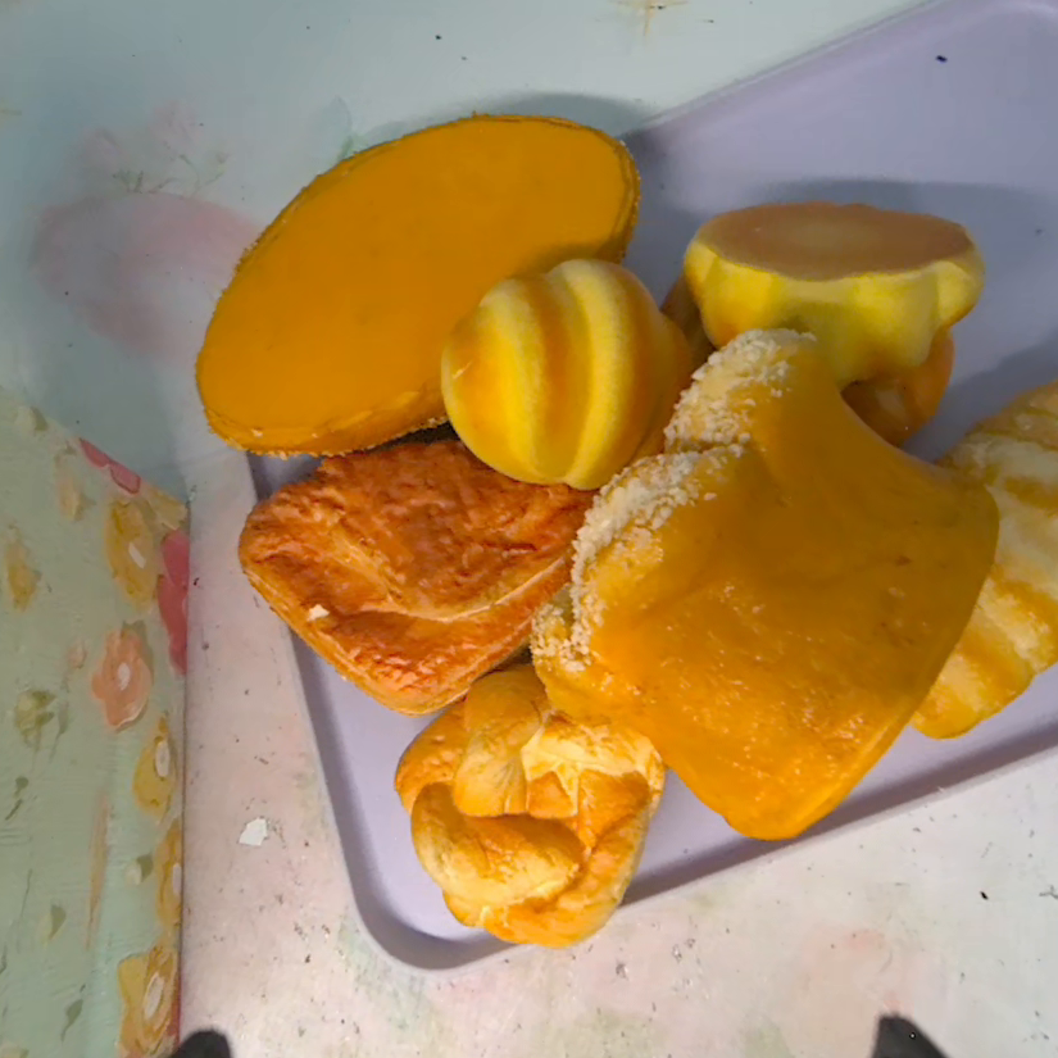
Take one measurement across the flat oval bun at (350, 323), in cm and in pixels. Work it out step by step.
True size ≈ 16.7 cm
Opposite edges: (223, 438), (574, 123)
Apparent size = √((574 − 223)² + (438 − 123)²) = 472 px
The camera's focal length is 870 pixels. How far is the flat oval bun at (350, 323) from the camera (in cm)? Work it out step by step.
Depth = focal length × true size ÷ apparent size = 870 × 16.7 ÷ 472 = 30.8 cm
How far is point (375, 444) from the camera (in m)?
0.319
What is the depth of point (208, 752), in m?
0.346
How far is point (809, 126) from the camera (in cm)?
36.2
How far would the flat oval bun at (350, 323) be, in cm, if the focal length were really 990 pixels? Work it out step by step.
Depth = focal length × true size ÷ apparent size = 990 × 16.7 ÷ 472 = 35.0 cm
